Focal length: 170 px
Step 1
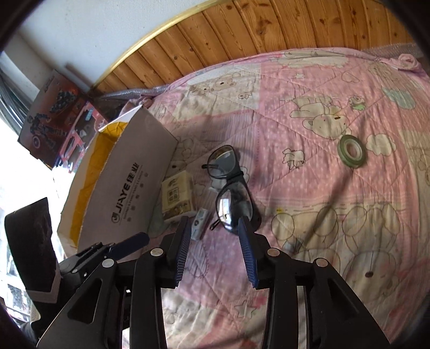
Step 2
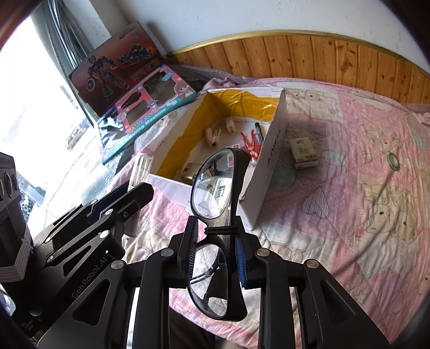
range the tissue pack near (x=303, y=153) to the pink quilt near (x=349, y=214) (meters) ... 0.167
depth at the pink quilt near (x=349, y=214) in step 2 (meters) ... 0.233
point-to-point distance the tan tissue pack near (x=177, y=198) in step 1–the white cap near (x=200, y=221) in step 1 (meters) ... 0.051
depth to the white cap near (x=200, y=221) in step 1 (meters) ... 0.229
